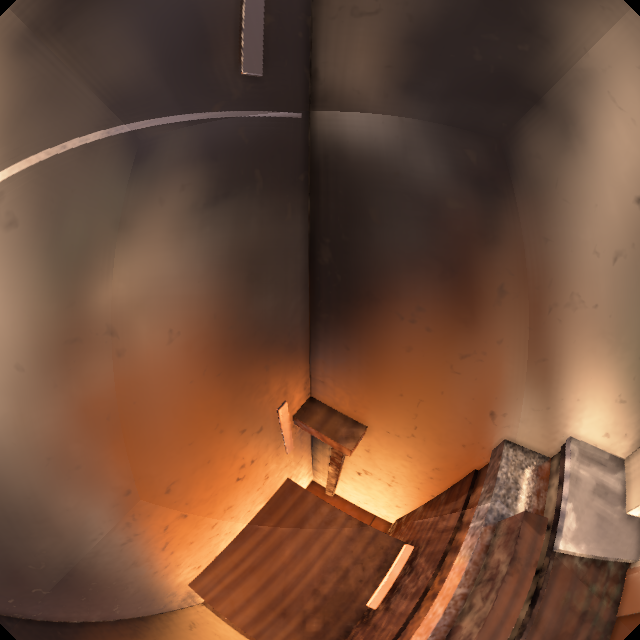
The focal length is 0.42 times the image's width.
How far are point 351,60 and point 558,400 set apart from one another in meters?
0.539

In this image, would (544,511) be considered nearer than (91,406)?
No

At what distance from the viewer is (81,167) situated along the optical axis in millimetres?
111

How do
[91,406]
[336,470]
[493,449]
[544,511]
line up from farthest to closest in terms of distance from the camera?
[336,470] > [493,449] > [544,511] > [91,406]

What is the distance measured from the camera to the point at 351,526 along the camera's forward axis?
0.591m

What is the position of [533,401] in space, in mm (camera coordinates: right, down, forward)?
(327, 125, 302)

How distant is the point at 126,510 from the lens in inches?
9.19

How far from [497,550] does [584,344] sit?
0.298 metres

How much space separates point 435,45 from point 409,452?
2.387 ft

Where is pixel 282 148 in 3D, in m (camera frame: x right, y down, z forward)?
(-0.045, -0.206, 0.272)

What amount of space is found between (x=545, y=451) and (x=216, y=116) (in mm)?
683

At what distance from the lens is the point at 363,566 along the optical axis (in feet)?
1.615

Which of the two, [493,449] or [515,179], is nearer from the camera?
[515,179]

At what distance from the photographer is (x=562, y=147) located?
0.466 feet

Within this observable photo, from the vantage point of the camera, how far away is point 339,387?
56.3 cm

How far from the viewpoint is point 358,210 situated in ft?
1.066

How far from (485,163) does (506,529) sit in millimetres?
462

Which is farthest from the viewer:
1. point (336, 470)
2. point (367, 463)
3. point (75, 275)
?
point (336, 470)

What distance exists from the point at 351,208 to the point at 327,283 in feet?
0.440

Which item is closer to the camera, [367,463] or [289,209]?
[289,209]

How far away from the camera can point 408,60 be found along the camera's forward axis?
17.7cm

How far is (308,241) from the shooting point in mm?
398

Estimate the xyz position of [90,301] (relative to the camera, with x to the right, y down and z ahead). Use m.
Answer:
(-0.186, -0.015, 0.159)
